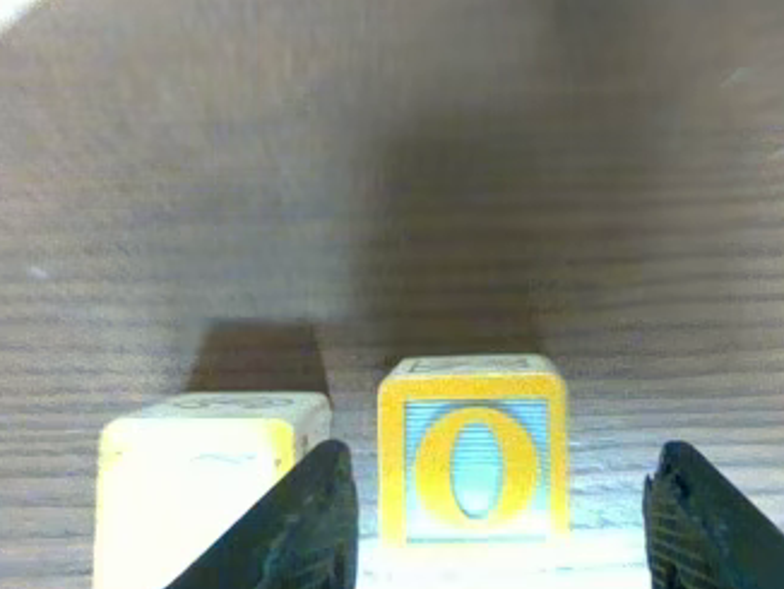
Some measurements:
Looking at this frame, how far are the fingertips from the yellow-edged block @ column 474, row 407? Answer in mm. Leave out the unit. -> 28
